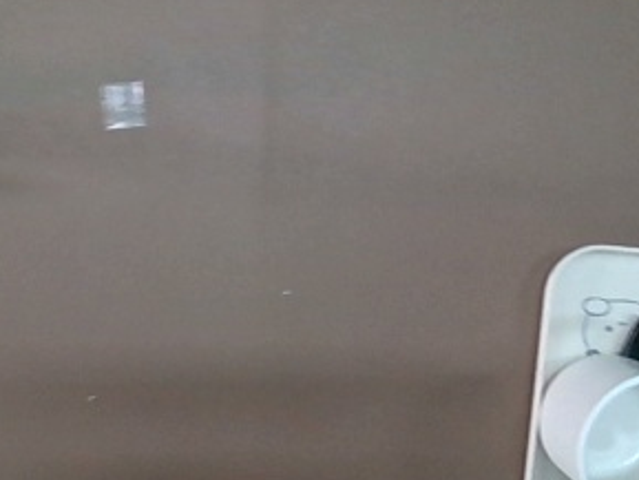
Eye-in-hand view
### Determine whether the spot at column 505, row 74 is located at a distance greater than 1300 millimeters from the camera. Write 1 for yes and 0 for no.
0

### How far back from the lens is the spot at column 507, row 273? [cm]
57.9

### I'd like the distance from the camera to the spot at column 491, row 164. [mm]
575

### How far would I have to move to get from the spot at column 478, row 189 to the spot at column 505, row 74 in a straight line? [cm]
7.6

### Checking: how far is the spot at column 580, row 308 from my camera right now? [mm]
583

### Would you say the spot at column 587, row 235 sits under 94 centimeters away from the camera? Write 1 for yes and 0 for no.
1

